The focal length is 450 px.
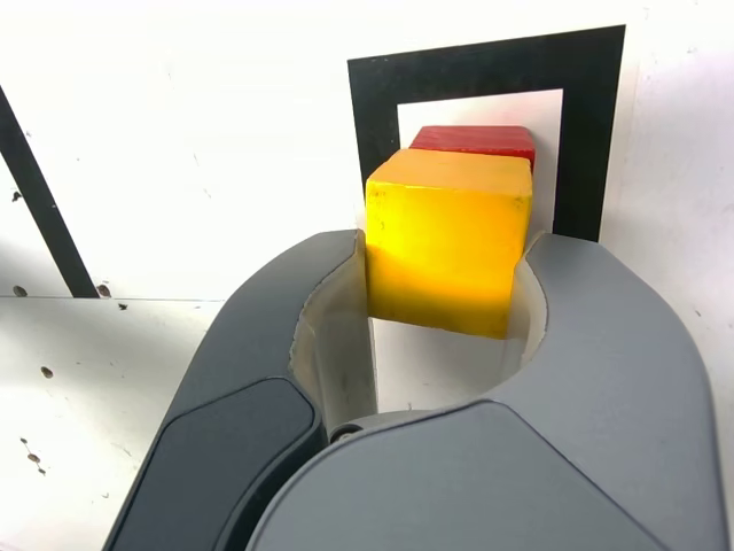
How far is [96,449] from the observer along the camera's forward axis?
1.131 ft

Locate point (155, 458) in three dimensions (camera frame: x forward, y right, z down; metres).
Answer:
(0.066, -0.031, 0.027)

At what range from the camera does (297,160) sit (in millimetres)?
197

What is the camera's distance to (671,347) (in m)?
0.07

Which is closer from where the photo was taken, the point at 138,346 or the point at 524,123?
the point at 524,123

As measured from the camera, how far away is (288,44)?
175mm

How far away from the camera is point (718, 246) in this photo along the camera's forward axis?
175 mm

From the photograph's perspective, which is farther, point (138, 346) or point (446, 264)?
point (138, 346)

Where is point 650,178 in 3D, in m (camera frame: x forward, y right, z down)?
(0.169, 0.109, -0.037)

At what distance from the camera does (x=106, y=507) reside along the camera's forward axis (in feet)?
1.27

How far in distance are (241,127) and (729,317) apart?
8.80 inches

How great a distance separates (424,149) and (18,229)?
0.803 feet

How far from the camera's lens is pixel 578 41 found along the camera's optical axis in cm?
15.4

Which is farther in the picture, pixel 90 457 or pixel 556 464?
pixel 90 457

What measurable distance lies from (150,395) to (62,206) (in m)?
0.13

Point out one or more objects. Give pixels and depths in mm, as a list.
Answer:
- yellow cube (447, 235): 106 mm

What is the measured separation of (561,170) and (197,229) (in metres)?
0.17

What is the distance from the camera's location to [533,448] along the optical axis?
57 mm
